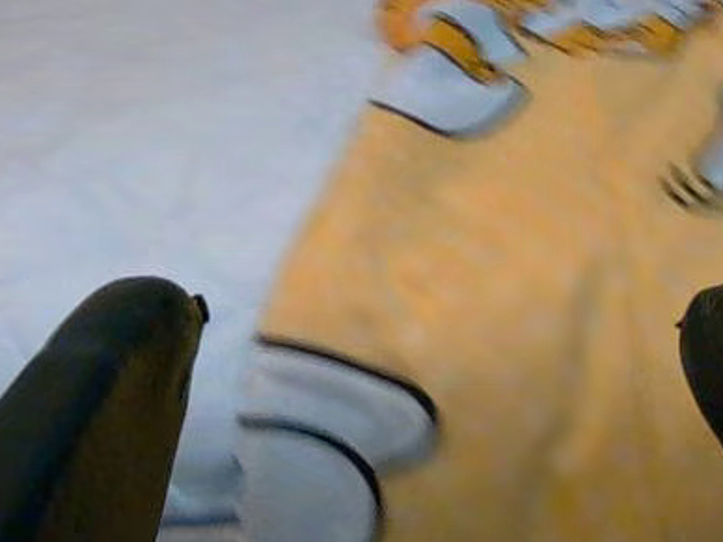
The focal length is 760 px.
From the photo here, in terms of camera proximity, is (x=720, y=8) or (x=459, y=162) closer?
(x=459, y=162)

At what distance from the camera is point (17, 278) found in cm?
46.4

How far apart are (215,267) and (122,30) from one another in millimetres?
538

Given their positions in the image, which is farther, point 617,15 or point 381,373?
point 617,15

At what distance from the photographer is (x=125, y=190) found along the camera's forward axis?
537mm

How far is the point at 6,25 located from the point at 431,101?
666mm

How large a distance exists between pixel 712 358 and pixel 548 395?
270mm

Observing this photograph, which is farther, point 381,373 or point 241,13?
point 241,13

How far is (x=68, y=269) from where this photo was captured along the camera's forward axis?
1.531 feet

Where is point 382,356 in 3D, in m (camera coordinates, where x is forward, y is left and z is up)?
(0.369, -0.010, -0.041)

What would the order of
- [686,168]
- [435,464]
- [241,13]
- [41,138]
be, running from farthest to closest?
[241,13]
[41,138]
[686,168]
[435,464]

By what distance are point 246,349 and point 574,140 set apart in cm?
25.1

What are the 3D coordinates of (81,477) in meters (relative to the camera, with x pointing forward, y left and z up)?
(0.066, 0.024, -0.018)

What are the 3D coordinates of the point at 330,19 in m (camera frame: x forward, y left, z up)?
(0.832, 0.035, 0.279)

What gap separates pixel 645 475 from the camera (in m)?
0.349

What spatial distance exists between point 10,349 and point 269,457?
0.551ft

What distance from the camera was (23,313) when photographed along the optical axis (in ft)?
1.449

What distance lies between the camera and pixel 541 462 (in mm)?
354

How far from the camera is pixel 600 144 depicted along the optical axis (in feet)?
1.575

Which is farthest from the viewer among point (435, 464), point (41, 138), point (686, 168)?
point (41, 138)

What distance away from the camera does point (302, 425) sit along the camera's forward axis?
14.43 inches

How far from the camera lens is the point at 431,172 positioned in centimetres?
47.1
